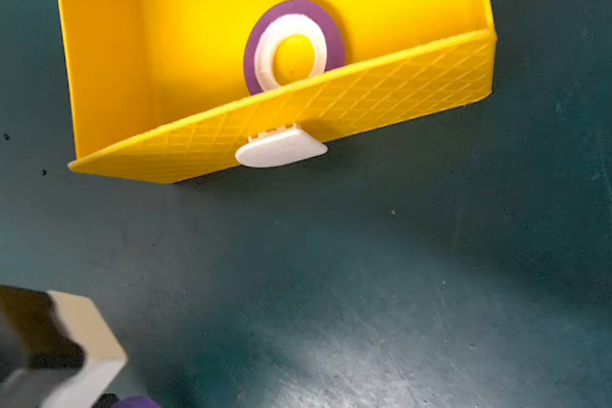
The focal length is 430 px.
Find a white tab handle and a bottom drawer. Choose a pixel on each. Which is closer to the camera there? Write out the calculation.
White tab handle: at (281, 149), depth ~ 19.5 cm
Bottom drawer: at (335, 101), depth ~ 17.1 cm
Compare the depths: 17.1 < 19.5
Closer to the camera: bottom drawer
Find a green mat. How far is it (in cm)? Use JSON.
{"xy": [538, 281], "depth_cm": 18.7}
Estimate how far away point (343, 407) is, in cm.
21.8
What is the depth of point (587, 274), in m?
0.180
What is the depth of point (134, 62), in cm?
24.7
